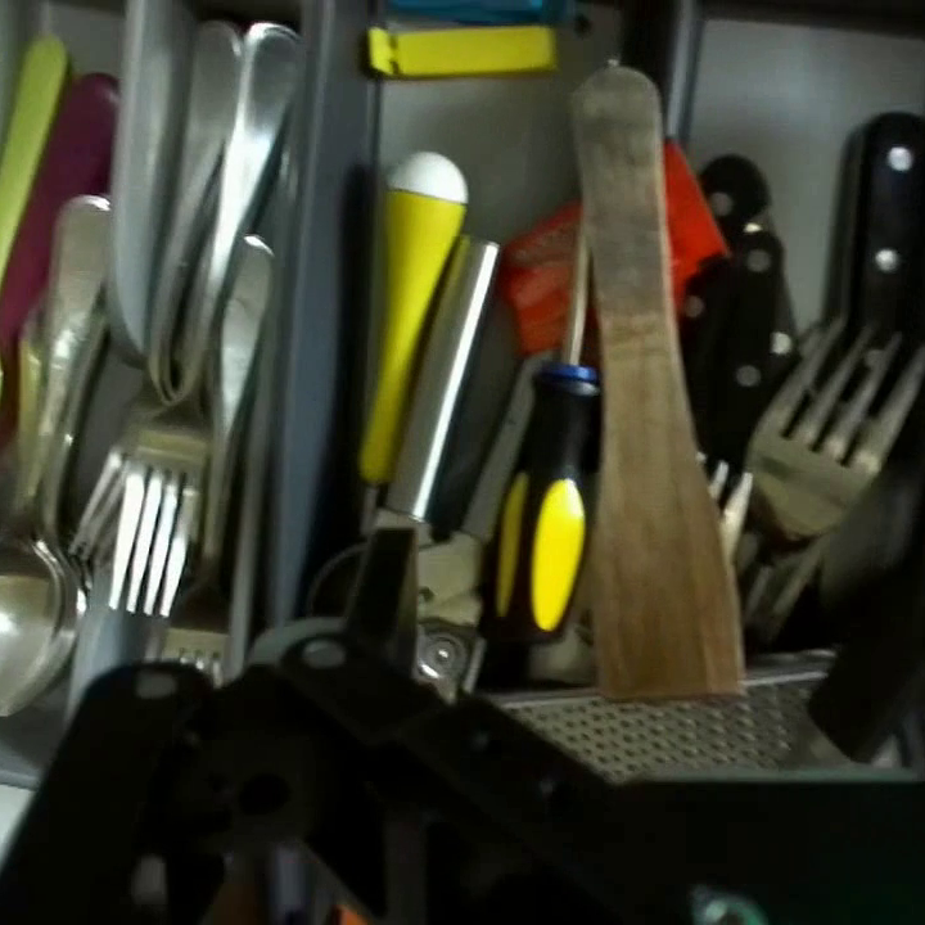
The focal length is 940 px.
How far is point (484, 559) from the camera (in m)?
0.336
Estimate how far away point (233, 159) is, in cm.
33.3
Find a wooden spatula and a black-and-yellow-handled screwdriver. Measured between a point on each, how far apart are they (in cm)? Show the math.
Wooden spatula: at (664, 513), depth: about 31.5 cm
Black-and-yellow-handled screwdriver: at (546, 527), depth: about 31.0 cm
Gap across the image: about 4.0 cm
Depth gap = 31.5 - 31.0 = 0.5 cm
Distance = sqrt(gap across the image^2 + depth gap^2) = sqrt(4.0^2 + 0.5^2) = 4.0 cm
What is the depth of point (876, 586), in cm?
35.1
